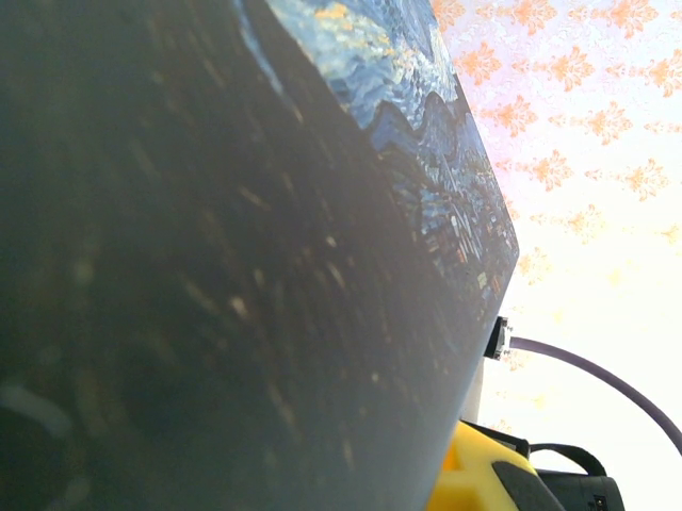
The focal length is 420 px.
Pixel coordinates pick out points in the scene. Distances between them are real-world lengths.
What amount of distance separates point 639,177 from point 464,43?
0.31 meters

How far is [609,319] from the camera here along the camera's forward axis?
0.62 meters

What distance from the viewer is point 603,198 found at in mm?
597

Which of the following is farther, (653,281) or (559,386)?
(559,386)

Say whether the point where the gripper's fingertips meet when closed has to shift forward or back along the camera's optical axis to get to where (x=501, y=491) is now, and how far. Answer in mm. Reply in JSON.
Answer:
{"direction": "back", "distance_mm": 38}

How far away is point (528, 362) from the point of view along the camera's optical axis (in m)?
0.65

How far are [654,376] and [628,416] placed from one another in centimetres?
7.4

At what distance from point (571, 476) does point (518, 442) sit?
6.8cm

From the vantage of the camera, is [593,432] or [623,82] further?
[593,432]

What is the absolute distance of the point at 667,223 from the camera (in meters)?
0.58

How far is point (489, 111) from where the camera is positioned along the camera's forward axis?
616 millimetres

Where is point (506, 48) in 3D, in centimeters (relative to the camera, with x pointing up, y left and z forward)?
(30.0, -24.6, 59.9)

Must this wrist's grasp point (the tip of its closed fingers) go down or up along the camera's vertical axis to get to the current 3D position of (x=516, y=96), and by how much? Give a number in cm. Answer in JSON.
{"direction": "up", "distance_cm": 26.8}

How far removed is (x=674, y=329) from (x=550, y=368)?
6.93 inches

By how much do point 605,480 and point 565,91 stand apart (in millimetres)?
539

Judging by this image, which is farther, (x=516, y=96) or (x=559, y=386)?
(x=559, y=386)

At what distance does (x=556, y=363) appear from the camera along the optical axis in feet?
2.11

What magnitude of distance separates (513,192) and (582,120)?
0.13m

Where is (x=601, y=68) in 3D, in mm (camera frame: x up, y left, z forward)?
(260, -368, 575)

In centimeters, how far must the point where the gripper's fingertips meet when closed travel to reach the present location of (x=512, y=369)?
64.7

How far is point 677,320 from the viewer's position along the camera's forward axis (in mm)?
596

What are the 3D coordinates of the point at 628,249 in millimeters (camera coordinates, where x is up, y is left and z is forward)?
(10, -421, 598)

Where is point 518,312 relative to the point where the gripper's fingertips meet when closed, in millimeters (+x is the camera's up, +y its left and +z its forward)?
(-52, -282, 553)

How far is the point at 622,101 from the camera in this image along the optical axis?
1.884 ft

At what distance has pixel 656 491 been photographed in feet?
2.09
